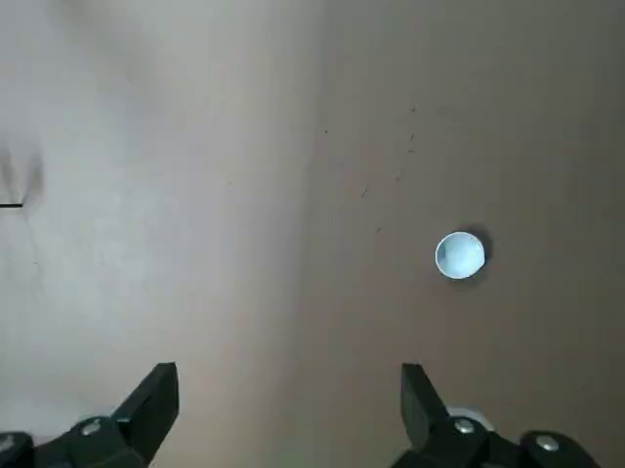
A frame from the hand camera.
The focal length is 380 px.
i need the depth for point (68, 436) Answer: 94 mm
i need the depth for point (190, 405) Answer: 622 mm
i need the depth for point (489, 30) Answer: 485 mm
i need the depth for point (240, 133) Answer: 535 mm
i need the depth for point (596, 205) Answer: 513 mm
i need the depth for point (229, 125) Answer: 534 mm
